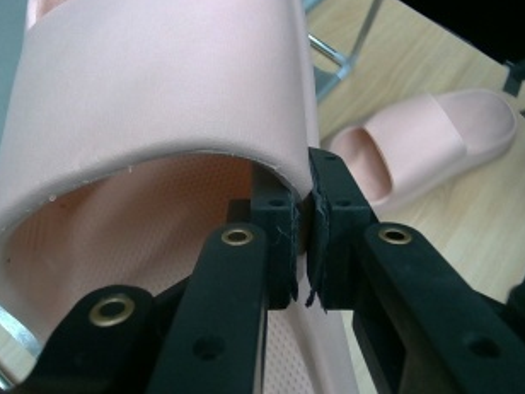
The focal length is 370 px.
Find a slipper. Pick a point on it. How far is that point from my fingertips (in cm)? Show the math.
Where the fingertips would meet: at (284, 173), depth ≈ 10.8 cm
Slipper: at (433, 135), depth ≈ 34.7 cm
Ahead = object depth - fingertip depth = 34.7 - 10.8 = 23.9 cm
Right of the fingertips ≈ 15.1 cm
Down from the fingertips ≈ -4.6 cm
Total distance = √(ahead² + right² + down²) = √(23.9² + 15.1² + (-4.6)²) = 28.6 cm
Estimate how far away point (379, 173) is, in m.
0.388
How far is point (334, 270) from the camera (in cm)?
8.8
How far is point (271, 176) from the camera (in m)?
0.100
